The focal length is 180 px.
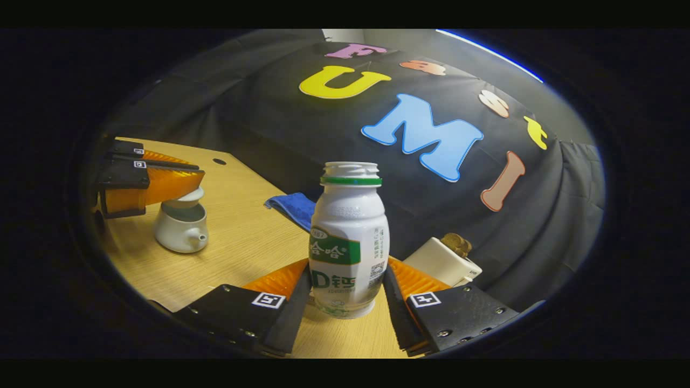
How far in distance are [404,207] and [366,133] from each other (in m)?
0.287

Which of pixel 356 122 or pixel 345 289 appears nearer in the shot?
pixel 345 289

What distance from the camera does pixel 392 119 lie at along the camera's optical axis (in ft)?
1.578

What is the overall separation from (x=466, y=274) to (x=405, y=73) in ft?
2.468

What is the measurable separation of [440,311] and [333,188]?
0.096 metres

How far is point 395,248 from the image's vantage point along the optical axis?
0.549 meters

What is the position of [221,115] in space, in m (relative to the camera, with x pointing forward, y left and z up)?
(0.518, 0.552, 0.416)

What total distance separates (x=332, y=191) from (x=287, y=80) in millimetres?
728

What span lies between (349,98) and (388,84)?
153 mm

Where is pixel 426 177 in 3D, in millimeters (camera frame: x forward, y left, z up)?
(488, -246, 74)

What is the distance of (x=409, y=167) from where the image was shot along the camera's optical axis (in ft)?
1.622

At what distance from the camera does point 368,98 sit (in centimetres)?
48.6

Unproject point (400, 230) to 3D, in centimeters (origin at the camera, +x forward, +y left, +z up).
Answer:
(53.1, -17.5, -11.9)

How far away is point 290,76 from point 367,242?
0.779 m

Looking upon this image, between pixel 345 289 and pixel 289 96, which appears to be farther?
pixel 289 96

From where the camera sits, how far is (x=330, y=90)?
50.3cm

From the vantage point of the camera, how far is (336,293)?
0.106 m

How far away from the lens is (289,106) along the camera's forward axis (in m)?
0.544

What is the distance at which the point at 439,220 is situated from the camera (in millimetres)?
499

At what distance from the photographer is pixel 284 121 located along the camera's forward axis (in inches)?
21.93
